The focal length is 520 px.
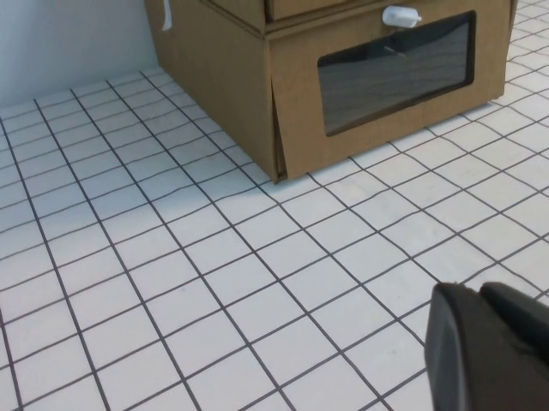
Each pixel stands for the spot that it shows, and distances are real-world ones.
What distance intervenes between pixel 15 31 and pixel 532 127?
0.577m

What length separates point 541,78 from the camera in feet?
1.957

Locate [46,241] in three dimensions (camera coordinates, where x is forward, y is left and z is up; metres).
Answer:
(0.441, 0.187, -0.025)

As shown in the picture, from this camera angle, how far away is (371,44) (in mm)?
443

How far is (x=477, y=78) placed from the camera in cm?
52.1

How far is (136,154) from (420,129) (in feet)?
0.952

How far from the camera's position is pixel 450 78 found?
0.510m

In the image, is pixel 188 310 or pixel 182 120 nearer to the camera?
pixel 188 310

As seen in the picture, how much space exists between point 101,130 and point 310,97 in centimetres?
26.3

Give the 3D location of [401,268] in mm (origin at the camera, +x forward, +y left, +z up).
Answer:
(389, -99, -42)

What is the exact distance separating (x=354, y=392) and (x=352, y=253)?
11.9 cm

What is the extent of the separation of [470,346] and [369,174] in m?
0.403

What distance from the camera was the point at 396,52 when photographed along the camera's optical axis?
1.513 feet

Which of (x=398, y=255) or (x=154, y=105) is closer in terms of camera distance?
(x=398, y=255)

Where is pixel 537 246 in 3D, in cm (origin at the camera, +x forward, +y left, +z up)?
(39.6, -20.3, -2.6)

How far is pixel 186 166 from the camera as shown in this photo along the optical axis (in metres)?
0.512

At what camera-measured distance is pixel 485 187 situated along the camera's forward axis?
454 mm

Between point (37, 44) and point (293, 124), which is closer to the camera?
point (293, 124)

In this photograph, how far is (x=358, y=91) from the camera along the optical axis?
0.461 metres

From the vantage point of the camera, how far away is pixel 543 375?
7.8 cm

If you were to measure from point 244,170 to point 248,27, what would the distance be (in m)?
0.138
